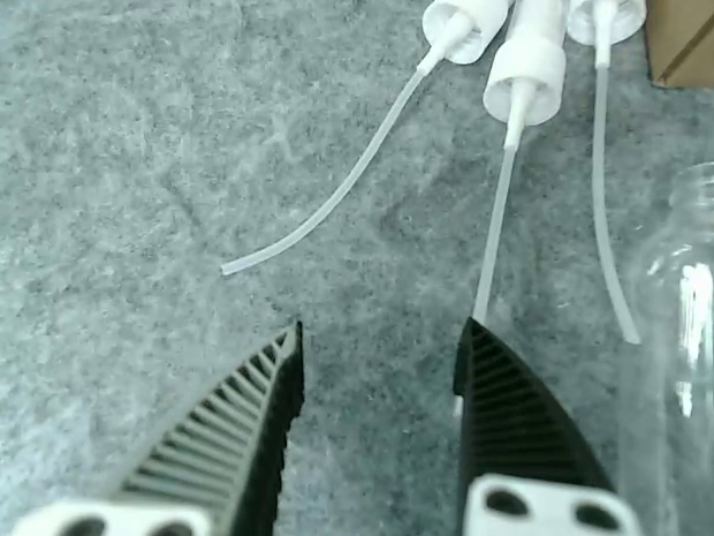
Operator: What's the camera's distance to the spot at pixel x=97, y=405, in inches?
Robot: About 6.7 in.
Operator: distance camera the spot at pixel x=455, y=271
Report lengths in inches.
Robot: About 6.8 in.
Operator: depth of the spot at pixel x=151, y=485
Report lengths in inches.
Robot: About 3.4 in.
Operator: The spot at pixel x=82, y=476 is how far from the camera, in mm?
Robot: About 164 mm.
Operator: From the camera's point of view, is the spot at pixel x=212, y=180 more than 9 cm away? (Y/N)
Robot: Y.
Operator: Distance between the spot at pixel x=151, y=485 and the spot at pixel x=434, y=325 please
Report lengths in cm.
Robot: About 10.2 cm.
